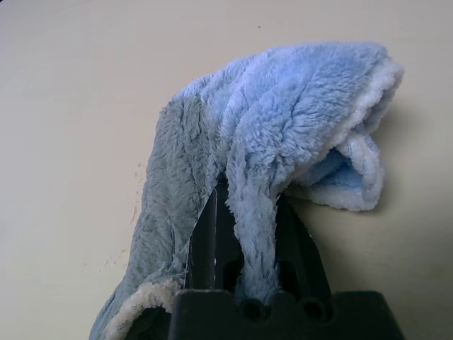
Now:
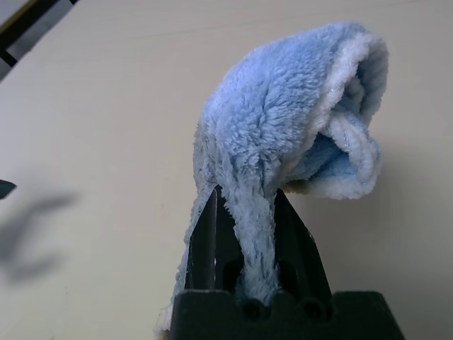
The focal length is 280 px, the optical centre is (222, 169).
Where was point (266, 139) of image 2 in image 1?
moved
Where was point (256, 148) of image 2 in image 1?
moved
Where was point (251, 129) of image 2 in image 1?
moved
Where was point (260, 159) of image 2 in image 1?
moved
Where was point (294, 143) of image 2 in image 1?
moved
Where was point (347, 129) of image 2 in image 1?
moved
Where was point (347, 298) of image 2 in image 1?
on the gripper
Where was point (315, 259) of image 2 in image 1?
on the gripper
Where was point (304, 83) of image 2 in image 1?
moved
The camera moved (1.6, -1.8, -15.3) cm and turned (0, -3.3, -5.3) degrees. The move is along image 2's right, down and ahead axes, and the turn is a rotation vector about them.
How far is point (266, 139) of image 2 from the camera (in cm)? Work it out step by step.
Same point in image 1: it moved, so can't triangulate
Estimated depth ≈ 8.6 cm
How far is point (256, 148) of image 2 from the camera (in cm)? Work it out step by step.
Same point in image 1: it moved, so can't triangulate
Estimated depth ≈ 8.7 cm
